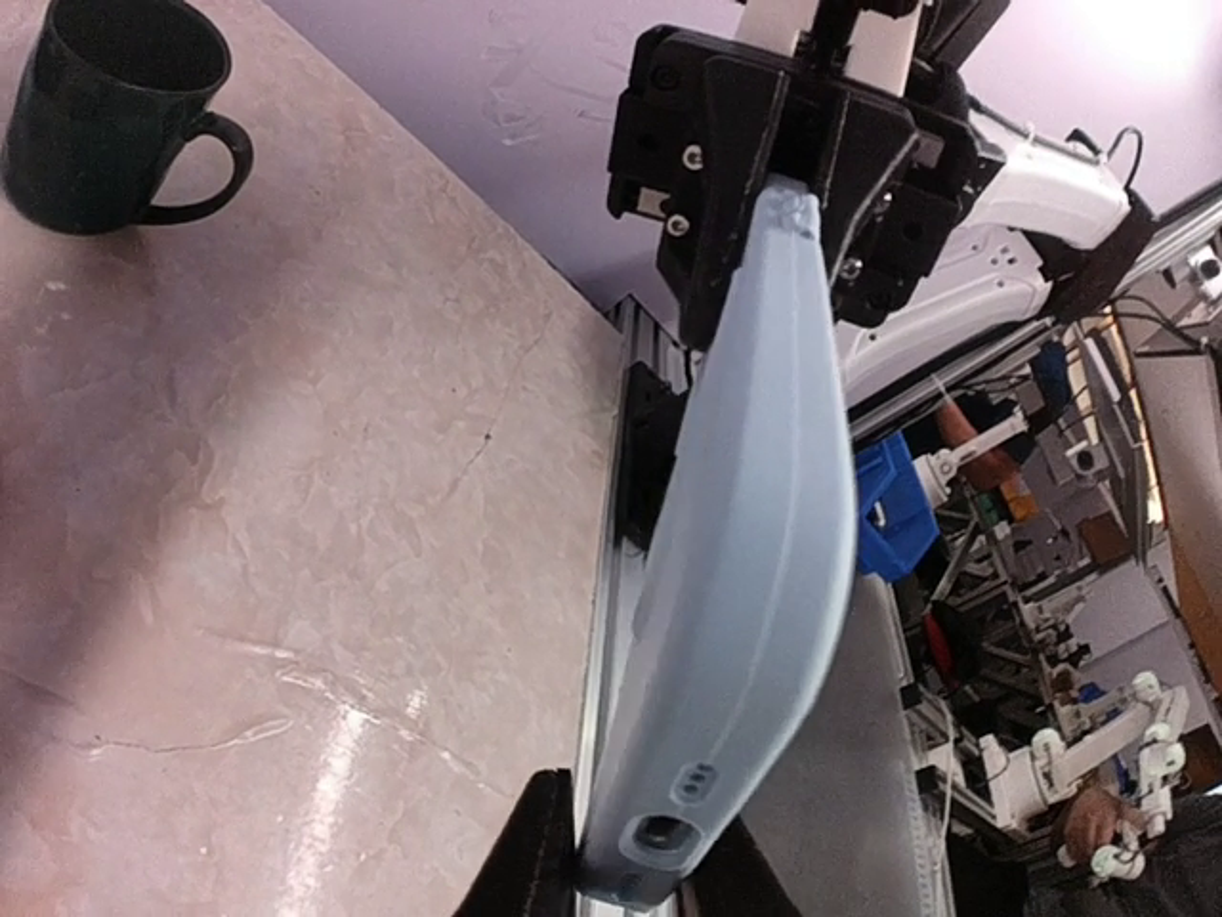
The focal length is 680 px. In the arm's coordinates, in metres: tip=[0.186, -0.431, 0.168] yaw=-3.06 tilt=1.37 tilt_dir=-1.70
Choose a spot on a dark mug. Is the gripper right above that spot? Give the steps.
Dark mug: pixel (73, 182)
Where the gripper would land: (259, 872)
Gap right in the picture ≈ -0.187 m
Gap up in the picture ≈ 0.185 m
Picture right, in the arm's axes = (cos(yaw), sin(yaw)) = (cos(-3.06), sin(-3.06)) = (-0.997, -0.082)
Picture up, in the arm's axes = (-sin(yaw), cos(yaw)) = (0.082, -0.997)
Move = gap right × picture right + gap up × picture up = -0.187 × (-0.997, -0.082) + 0.185 × (0.082, -0.997) = (0.202, -0.169) m
New position = tip + move = (0.186, -0.431) + (0.202, -0.169) = (0.388, -0.600) m
Length of the move = √(0.202² + (-0.169)²) = 0.263 m
Lined up (within 0.02 m)? 0.263 ≥ 0.02, so no
